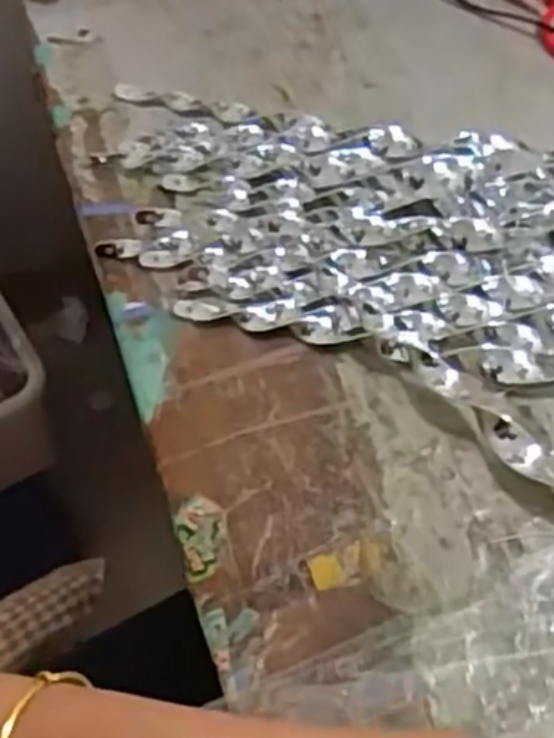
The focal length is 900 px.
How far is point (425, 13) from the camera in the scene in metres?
0.692

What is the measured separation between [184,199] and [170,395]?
0.146 meters

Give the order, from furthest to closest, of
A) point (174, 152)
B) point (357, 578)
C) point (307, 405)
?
point (174, 152), point (307, 405), point (357, 578)

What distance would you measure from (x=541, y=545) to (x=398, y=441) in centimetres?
9.5

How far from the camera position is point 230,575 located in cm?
44.7

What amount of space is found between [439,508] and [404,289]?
0.138m

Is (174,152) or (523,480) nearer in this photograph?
(523,480)

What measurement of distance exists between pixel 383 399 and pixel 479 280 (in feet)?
0.312

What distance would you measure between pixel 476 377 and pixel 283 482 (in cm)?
12.5

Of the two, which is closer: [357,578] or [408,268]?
[357,578]

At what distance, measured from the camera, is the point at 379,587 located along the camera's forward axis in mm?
440

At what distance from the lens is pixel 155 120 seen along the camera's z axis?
0.641 m

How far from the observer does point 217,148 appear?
60.4 centimetres

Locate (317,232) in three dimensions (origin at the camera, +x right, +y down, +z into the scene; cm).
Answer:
(2.6, -8.1, 54.9)

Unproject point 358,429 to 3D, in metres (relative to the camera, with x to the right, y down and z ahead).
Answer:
(0.047, 0.034, 0.493)

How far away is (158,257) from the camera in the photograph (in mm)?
562

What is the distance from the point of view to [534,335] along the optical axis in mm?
505

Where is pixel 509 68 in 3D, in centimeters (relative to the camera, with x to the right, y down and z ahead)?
(16.7, -21.2, 64.4)

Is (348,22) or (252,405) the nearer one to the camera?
(252,405)

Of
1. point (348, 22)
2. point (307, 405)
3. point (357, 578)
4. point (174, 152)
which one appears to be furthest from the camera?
point (348, 22)

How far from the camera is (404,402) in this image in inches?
19.83

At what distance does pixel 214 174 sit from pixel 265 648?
309 mm

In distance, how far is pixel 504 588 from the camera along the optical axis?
17.16 inches
